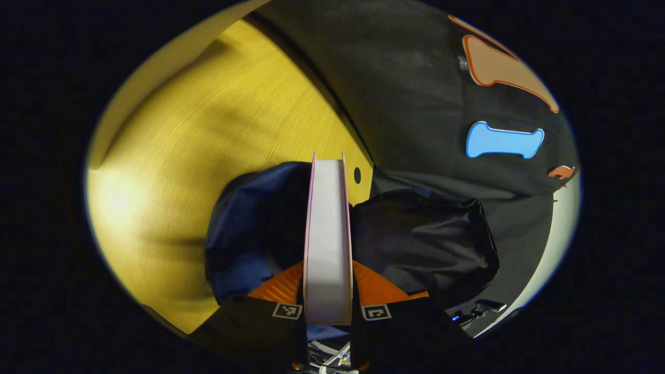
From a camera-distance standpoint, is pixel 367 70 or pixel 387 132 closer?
pixel 367 70

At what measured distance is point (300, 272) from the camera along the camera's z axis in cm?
10.1

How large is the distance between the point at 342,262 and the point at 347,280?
0.01 m

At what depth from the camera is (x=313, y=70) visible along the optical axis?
27.4 cm

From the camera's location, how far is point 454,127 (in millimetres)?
270

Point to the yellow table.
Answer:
(208, 130)

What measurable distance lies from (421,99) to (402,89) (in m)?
0.04

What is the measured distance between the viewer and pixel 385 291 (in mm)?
76

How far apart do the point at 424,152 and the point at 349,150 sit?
213 mm

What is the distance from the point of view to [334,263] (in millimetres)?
99

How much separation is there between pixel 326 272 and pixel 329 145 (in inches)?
12.05

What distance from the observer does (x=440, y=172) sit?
0.45 meters

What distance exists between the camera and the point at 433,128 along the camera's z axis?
30.4 cm

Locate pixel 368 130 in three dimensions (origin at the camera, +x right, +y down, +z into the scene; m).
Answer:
(0.093, -0.169, 0.391)

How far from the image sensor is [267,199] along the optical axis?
200 mm

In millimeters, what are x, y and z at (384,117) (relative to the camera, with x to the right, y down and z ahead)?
(120, -184, 329)

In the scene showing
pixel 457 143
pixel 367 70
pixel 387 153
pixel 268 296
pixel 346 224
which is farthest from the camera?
pixel 387 153

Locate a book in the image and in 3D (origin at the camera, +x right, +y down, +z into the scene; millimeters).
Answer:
(328, 234), at (-3, 37, 112)

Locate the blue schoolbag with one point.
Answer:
(249, 234)

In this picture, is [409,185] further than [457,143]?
Yes
